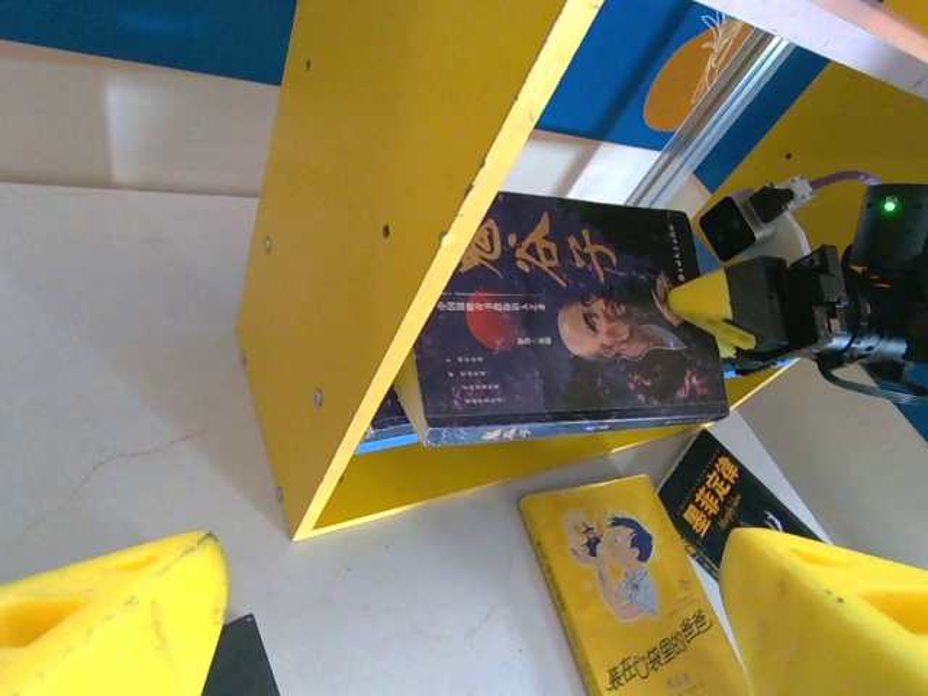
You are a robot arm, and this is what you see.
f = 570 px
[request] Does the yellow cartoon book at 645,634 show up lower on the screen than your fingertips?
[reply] Yes.
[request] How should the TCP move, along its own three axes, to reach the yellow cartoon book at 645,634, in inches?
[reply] In the end effector's own frame, reaching the yellow cartoon book at 645,634 takes a move of 5.7 inches right, 13.5 inches down and 9.8 inches forward.
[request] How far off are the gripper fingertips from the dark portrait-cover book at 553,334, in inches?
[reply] The dark portrait-cover book at 553,334 sits 9.9 inches from the gripper's fingertips.
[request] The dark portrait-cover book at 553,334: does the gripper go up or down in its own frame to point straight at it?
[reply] To aim directly at the dark portrait-cover book at 553,334, the end effector must shift, in its own frame, down.
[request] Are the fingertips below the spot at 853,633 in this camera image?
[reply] No.
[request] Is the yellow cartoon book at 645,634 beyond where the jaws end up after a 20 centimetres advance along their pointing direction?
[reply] Yes
